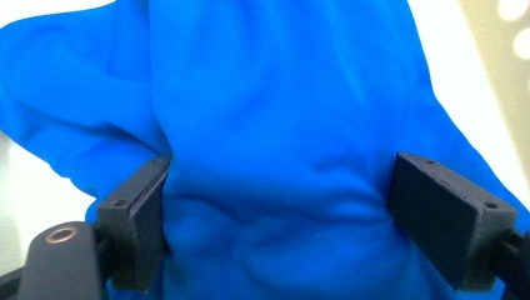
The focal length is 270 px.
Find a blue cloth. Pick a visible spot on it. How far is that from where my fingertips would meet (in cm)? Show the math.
Where the fingertips would meet: at (288, 168), depth ≈ 11.4 cm
Blue cloth: at (275, 150), depth ≈ 7.5 cm
Ahead = object depth − fingertip depth = 7.5 − 11.4 = -3.9 cm
Right of the fingertips ≈ -0.7 cm
Down from the fingertips ≈ -0.7 cm
Distance = √(ahead² + right² + down²) = √((-3.9)² + (-0.7)² + (-0.7)²) = 4.0 cm
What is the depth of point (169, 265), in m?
0.08
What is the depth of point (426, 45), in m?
0.11
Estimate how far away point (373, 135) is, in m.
0.08
